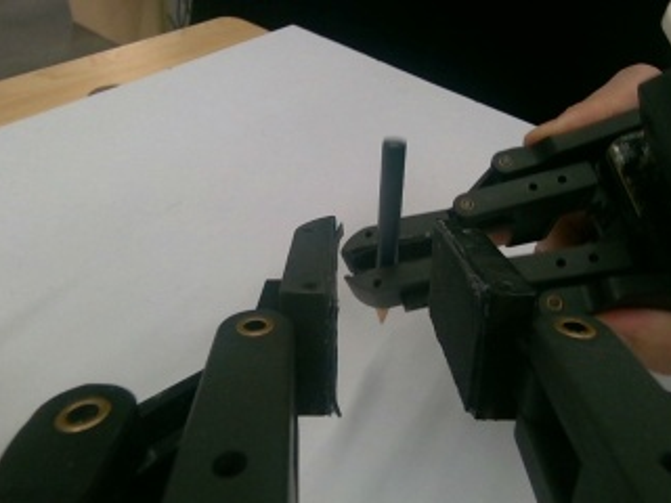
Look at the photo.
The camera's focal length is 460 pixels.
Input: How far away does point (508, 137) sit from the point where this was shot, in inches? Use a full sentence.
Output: From the viewpoint of this photo, point (508, 137) is 17.4 in away.
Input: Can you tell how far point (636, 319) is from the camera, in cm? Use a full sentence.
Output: The distance from the camera to point (636, 319) is 13.6 cm.
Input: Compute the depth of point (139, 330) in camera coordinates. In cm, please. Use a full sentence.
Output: The camera is separated from point (139, 330) by 23.6 cm.
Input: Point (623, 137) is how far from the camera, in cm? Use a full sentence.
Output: From the lens, point (623, 137) is about 15.1 cm away.
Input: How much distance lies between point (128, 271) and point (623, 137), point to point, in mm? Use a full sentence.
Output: Point (623, 137) lies at a distance from point (128, 271) of about 246 mm.
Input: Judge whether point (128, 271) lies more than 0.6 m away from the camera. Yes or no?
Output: no
